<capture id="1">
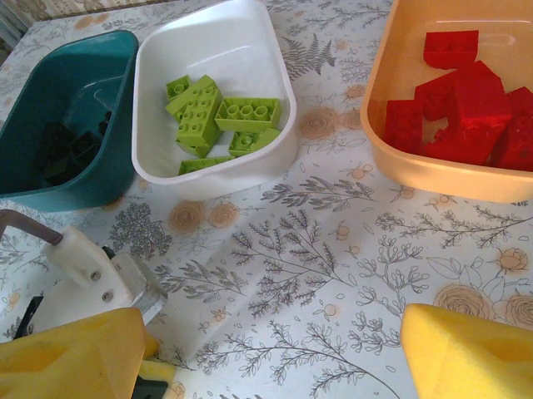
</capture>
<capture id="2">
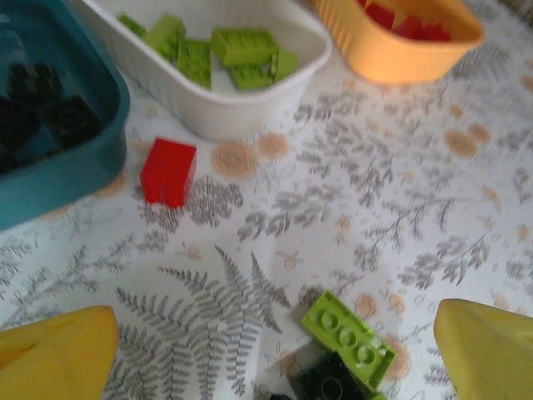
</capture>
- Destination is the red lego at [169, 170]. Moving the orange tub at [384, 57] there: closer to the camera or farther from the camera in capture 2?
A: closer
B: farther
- A
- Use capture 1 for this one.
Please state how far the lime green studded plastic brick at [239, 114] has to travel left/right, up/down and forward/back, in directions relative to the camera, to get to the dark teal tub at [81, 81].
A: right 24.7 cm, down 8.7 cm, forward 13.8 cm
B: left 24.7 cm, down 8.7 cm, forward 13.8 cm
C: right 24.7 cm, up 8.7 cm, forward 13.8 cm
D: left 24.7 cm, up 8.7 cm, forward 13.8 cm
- D
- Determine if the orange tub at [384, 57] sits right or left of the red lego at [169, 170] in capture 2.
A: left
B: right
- B
